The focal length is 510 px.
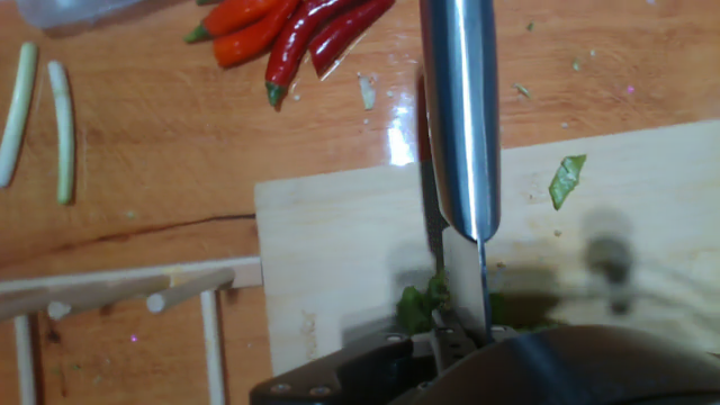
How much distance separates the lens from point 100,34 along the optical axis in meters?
0.356

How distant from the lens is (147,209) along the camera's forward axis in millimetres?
351

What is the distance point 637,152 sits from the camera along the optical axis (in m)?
0.305

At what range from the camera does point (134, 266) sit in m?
0.351

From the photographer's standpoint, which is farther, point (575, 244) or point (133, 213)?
point (133, 213)

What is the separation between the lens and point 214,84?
0.349m

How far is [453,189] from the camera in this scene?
0.524ft

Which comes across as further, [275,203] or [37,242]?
[37,242]

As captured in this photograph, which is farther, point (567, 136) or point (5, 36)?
point (5, 36)

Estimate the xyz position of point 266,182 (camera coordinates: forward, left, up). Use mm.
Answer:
(326, 65, 14)

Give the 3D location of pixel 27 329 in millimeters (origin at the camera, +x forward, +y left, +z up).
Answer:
(345, 230, -84)

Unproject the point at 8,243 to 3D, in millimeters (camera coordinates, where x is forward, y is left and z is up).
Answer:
(359, 253, -27)

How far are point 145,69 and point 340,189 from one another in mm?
163

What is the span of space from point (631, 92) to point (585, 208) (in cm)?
8.3

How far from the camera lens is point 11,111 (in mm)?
352

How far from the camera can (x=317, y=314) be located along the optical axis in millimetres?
321

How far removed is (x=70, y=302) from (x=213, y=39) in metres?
0.195

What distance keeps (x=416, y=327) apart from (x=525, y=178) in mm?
113

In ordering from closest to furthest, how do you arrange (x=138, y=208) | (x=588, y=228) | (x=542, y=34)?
1. (x=588, y=228)
2. (x=542, y=34)
3. (x=138, y=208)

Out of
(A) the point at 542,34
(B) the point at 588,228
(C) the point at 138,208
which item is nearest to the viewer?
(B) the point at 588,228

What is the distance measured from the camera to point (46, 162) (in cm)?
35.8

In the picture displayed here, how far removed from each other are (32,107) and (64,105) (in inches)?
1.23

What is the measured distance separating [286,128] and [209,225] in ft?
0.276
